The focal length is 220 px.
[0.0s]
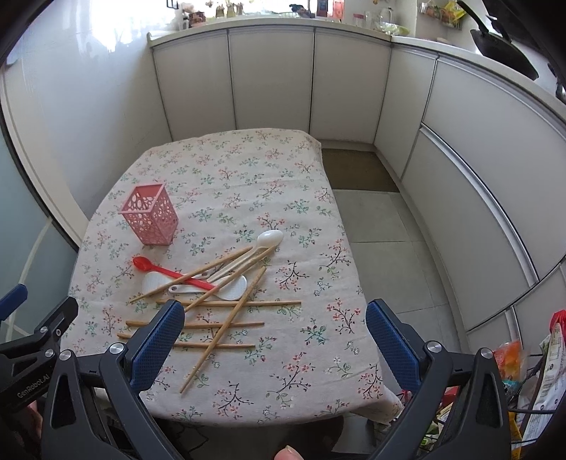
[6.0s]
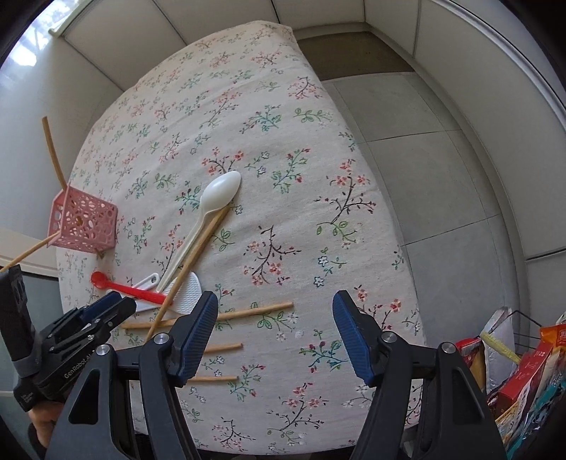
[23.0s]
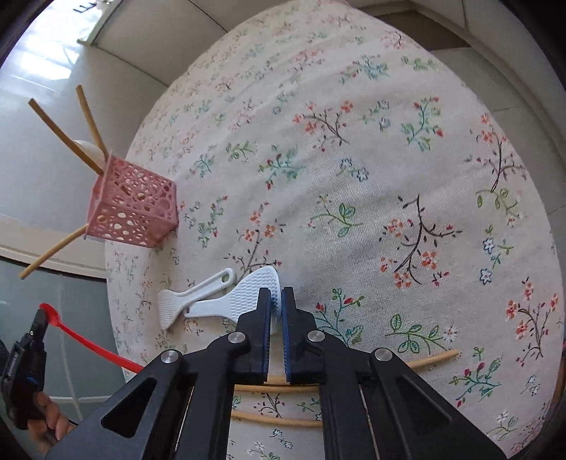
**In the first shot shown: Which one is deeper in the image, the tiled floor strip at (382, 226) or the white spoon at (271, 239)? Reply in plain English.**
The more distant is the tiled floor strip.

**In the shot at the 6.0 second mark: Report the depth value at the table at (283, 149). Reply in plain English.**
Around 0.216 m.

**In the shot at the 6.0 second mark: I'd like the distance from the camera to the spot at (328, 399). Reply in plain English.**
It's about 0.159 m away.

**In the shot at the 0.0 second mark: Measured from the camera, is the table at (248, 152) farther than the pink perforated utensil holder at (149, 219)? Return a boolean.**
true

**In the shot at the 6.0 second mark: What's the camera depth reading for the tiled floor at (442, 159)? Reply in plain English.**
Depth: 0.461 m.

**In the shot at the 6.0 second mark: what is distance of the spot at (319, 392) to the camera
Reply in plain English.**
Roughly 0.163 m from the viewpoint.

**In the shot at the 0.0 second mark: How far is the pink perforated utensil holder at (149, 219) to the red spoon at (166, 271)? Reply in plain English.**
Looks like 0.096 m.

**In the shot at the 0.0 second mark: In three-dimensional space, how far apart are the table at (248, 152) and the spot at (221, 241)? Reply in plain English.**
It comes to 0.322 m.

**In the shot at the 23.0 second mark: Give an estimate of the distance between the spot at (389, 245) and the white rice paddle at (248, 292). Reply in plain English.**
roughly 0.101 m

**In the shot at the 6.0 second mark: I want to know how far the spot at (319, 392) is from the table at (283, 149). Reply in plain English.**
0.247 m or so.

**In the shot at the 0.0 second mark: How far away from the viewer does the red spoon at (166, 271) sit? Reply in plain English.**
That's 0.348 m.

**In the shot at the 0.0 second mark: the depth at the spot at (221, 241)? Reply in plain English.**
Roughly 0.400 m from the viewpoint.

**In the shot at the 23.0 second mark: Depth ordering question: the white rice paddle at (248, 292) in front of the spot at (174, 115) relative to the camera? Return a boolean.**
true

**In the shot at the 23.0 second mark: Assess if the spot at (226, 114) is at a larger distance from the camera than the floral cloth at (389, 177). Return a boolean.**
true

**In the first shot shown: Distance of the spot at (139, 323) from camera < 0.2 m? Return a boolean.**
false

